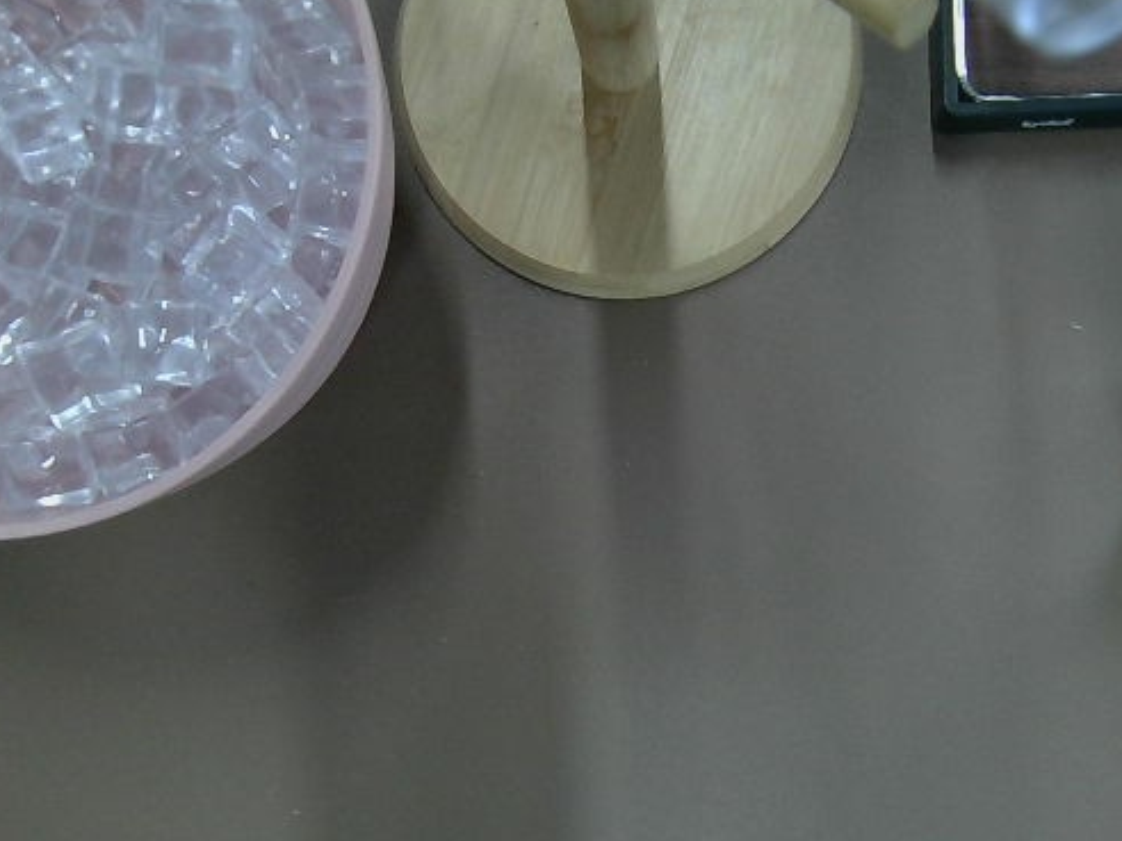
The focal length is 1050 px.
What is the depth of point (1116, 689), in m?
0.339
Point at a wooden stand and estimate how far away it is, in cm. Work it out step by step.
Pixel: (625, 162)
Edge pixels: (404, 125), (849, 125)
Apparent size = 849 − 404 = 445 px
Real size ≈ 14.4 cm
Distance from the camera = focal length × real size / apparent size = 1050 × 14.4 / 445 = 34.0 cm
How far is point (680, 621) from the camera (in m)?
0.347
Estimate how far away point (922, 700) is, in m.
0.342
